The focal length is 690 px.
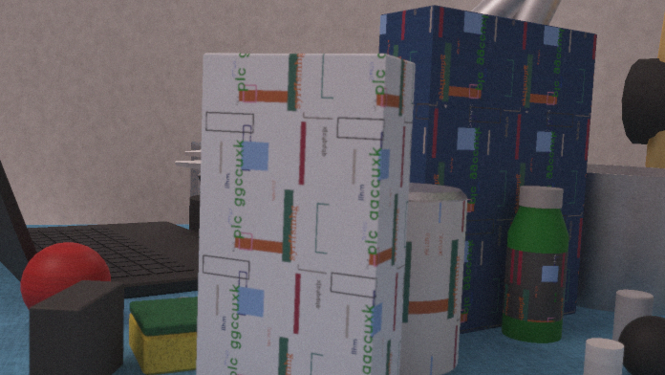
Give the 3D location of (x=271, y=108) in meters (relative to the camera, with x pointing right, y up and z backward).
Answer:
(-0.028, 0.037, -0.327)

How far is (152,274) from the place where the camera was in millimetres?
594

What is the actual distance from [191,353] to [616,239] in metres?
0.358

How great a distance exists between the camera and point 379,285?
0.315 m

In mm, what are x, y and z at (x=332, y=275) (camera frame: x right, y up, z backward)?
(0, -40, -318)

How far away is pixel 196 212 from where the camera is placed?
2.722 ft

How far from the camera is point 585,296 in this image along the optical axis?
57.6cm

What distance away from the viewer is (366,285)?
12.26 inches

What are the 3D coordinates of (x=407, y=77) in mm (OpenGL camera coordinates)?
(36, 53, -328)

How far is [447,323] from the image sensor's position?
1.290 ft

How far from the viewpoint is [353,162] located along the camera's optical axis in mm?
310

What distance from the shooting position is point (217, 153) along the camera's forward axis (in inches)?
13.44

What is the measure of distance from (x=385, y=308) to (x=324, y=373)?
42mm

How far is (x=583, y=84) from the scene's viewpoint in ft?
1.748

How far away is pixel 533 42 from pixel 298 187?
26.2 cm

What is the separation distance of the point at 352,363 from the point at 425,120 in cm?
19.5
